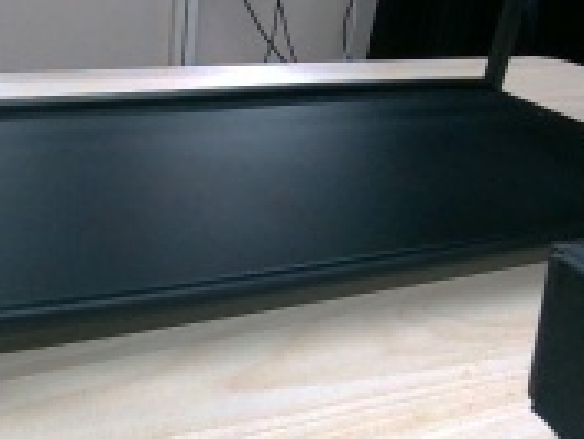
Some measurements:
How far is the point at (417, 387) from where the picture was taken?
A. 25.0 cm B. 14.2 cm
A.

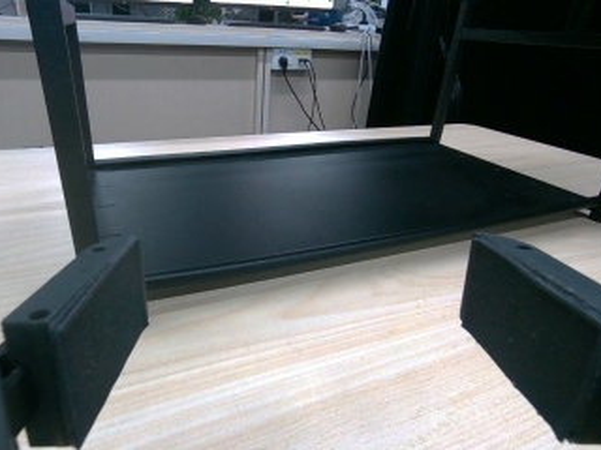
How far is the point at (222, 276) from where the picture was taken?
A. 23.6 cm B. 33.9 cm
A.

